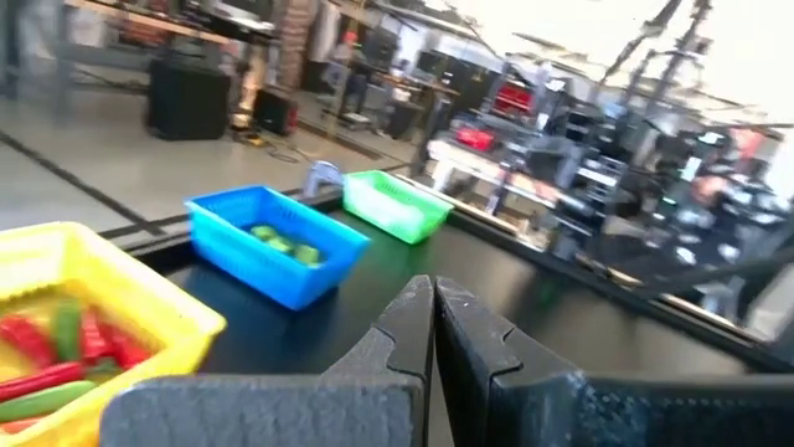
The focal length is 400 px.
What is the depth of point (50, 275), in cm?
28.2
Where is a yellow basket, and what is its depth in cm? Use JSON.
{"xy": [56, 255], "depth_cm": 28.1}
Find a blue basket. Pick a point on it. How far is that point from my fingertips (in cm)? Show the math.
Where the fingertips would meet: pixel (436, 297), depth ~ 11.0 cm
Blue basket: pixel (302, 287), depth ~ 35.2 cm
Forward = object depth - fingertip depth = 35.2 - 11.0 = 24.2 cm
Right of the fingertips ~ -9.5 cm
Down from the fingertips ~ 3.4 cm
Distance = sqrt(forward**2 + right**2 + down**2) = sqrt(24.2**2 + (-9.5)**2 + 3.4**2) = 26.2 cm
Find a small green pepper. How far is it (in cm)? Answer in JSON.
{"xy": [67, 320], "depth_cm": 27.0}
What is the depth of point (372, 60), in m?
4.77
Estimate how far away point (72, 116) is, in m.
3.08
